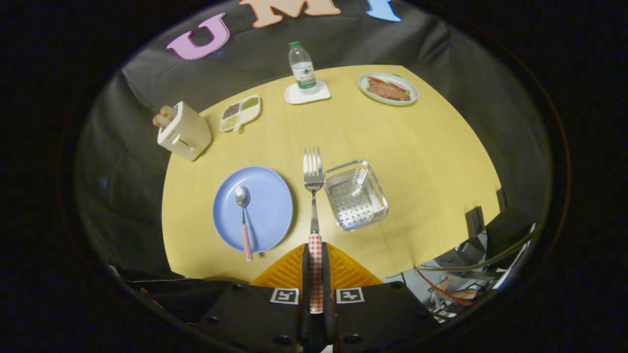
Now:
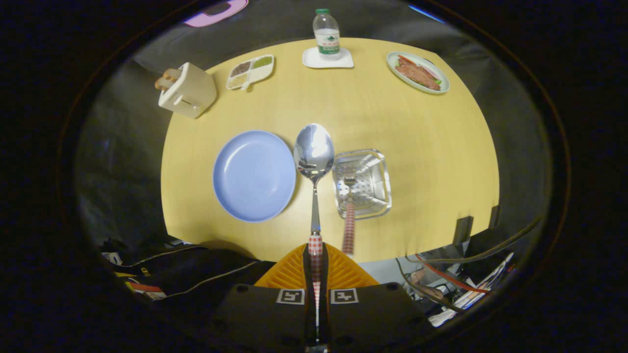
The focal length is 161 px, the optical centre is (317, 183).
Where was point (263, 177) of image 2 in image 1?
[262, 210]
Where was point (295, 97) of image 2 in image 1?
[283, 133]
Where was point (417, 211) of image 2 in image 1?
[421, 217]
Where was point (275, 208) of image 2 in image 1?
[277, 238]
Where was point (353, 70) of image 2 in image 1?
[330, 100]
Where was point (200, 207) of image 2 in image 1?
[203, 244]
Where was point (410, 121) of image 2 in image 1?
[391, 136]
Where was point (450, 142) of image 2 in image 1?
[433, 145]
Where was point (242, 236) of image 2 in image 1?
[247, 270]
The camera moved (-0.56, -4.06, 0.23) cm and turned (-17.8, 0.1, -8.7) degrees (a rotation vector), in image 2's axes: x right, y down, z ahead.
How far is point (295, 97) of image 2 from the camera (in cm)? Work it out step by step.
In image 1: (283, 133)
Lens distortion: too large to triangulate
Depth by eye ≈ 33.1 cm
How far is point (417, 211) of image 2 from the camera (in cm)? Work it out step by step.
In image 1: (421, 217)
Lens distortion: too large to triangulate
Depth by eye ≈ 27.1 cm
